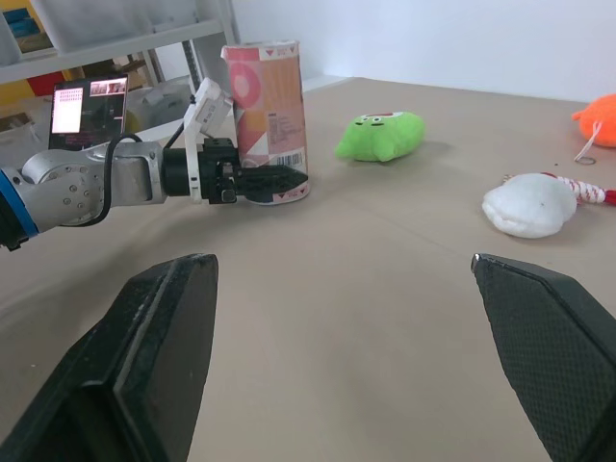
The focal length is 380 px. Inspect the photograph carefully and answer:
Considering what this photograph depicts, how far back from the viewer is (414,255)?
0.934 ft

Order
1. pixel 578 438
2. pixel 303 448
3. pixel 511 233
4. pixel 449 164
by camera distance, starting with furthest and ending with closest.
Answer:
pixel 449 164 > pixel 511 233 > pixel 303 448 > pixel 578 438

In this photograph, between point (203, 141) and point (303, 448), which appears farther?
point (203, 141)

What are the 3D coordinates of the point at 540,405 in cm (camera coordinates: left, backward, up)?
(-4.5, -7.3, -3.4)

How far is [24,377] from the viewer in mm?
239

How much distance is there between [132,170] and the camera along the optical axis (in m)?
0.334

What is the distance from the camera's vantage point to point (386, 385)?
192 millimetres

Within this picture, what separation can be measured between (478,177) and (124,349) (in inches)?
15.05

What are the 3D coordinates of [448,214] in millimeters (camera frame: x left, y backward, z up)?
(-121, -327, 16)

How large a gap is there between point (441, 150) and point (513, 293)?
1.290 ft

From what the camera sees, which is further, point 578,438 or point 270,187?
point 270,187

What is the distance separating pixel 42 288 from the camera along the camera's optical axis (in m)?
0.325

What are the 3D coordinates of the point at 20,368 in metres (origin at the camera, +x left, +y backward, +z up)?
(0.192, -0.247, -0.091)

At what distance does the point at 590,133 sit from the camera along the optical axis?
38.5cm

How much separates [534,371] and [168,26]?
131.8 centimetres

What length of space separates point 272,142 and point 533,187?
225 millimetres

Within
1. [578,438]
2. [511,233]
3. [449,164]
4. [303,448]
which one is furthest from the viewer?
[449,164]

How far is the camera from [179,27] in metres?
1.117

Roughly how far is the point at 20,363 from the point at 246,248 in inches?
7.00

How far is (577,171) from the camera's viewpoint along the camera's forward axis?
13.83 inches

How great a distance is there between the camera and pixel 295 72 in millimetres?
345

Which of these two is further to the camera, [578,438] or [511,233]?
[511,233]

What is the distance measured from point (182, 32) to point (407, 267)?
111.5 cm
